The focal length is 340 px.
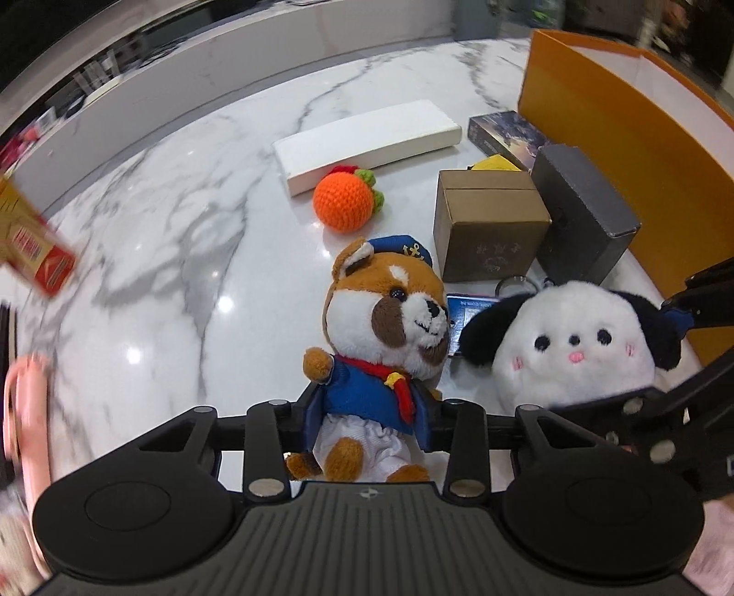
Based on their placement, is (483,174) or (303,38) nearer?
(483,174)

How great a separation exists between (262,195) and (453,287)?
0.17 m

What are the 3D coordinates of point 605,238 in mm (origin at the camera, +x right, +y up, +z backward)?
(111, 32, -134)

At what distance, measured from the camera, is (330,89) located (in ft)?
1.11

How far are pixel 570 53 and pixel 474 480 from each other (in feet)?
0.92

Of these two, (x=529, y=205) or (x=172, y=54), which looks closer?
(x=529, y=205)

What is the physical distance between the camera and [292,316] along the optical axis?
7.77 inches

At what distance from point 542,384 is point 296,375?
12.6cm

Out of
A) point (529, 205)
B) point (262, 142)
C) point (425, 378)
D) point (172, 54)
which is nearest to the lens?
point (425, 378)

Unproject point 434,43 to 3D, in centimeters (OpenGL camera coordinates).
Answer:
(31.0, 133.5, -133.6)

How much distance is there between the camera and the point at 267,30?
1.06 m

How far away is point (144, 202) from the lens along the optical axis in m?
0.27

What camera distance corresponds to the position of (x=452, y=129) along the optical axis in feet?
0.82

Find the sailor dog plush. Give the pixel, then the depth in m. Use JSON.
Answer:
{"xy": [383, 348], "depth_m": 0.125}

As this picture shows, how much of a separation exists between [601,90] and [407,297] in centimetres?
21.5

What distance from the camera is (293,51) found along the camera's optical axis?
1200 millimetres

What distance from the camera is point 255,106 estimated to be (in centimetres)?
33.7

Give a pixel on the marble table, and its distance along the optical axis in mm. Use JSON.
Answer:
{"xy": [183, 239], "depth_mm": 238}

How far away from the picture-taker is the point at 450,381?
172mm
